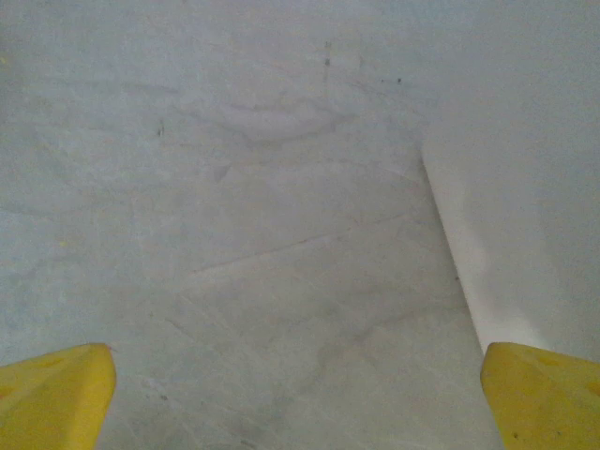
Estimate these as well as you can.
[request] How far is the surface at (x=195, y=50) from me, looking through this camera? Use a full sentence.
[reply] The distance from the camera to the surface at (x=195, y=50) is 22.3 centimeters.
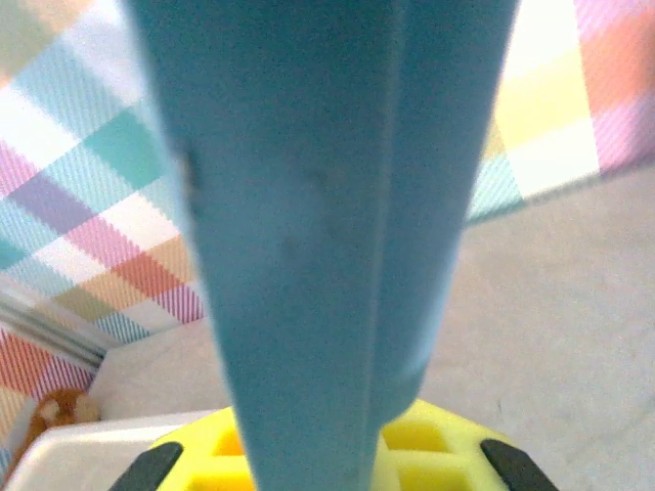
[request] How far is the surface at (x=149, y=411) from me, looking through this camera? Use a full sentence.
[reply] The distance from the camera to the surface at (x=149, y=411) is 63.7 centimeters.
